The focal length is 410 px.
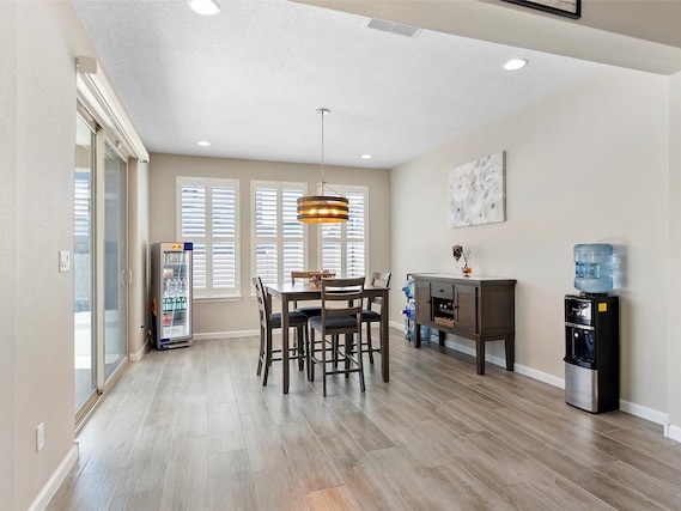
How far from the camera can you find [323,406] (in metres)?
3.34

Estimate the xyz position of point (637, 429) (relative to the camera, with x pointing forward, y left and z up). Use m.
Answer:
(2.83, -2.07, -1.21)

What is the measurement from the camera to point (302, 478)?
225cm

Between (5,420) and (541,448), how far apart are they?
277cm

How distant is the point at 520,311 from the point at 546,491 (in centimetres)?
238

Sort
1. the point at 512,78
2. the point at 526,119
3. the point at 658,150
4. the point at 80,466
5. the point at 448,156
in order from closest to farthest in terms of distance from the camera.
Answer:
the point at 80,466 → the point at 658,150 → the point at 512,78 → the point at 526,119 → the point at 448,156

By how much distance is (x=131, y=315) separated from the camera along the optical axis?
487cm

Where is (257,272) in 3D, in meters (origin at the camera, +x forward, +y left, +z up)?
(6.40, 1.29, -0.26)

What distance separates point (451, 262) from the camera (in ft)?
17.5

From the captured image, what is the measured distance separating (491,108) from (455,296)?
2015 millimetres

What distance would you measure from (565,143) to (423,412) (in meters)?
2.72

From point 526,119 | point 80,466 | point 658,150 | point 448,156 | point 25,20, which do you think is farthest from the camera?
point 448,156

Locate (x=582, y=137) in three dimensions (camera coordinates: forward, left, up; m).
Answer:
(3.56, -2.12, 1.04)

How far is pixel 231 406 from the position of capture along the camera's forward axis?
11.0ft

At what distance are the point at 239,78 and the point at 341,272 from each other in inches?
155

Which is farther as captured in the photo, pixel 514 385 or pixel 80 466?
pixel 514 385

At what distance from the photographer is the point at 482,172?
15.4ft

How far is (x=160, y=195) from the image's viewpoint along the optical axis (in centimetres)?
595

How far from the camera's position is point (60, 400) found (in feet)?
7.56

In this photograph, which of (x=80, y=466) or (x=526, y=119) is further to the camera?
(x=526, y=119)

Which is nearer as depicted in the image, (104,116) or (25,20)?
(25,20)

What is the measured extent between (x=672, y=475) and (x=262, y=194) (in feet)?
18.4

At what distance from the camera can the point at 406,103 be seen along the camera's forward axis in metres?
4.06
